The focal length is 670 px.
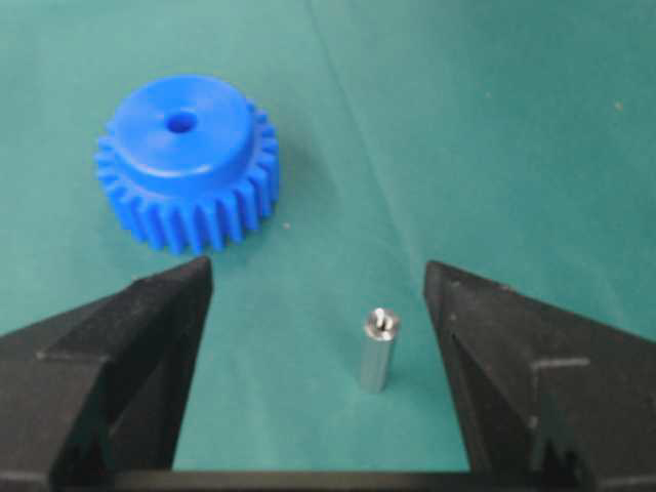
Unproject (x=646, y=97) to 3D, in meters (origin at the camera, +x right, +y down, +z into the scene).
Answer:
(0.169, -0.083, 0.349)

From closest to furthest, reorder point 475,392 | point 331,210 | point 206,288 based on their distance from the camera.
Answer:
point 475,392 < point 206,288 < point 331,210

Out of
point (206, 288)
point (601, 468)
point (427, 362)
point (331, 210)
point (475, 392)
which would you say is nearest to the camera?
point (601, 468)

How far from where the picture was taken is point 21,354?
95 millimetres

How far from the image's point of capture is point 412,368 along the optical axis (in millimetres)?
264

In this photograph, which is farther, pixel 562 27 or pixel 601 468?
pixel 562 27

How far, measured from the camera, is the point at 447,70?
0.363 meters

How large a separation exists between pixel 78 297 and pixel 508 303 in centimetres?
21.4

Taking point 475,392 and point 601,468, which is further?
point 475,392

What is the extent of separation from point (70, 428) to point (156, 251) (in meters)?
0.216

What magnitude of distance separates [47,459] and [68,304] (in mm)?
215

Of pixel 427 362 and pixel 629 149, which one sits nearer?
pixel 427 362

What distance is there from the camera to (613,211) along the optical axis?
1.007 ft

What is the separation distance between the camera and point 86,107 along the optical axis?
348 millimetres

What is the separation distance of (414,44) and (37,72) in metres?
0.208

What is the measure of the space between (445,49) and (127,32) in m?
0.181

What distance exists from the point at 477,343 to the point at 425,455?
0.444ft

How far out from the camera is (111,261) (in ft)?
0.960

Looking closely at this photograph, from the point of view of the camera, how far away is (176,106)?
11.08 inches

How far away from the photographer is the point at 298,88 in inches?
13.97

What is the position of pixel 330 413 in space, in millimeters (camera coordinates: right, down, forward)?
(3, 60, 253)

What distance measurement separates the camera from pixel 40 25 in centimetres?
38.5

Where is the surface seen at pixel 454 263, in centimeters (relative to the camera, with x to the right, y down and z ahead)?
(5.7, 0.4, 29.1)
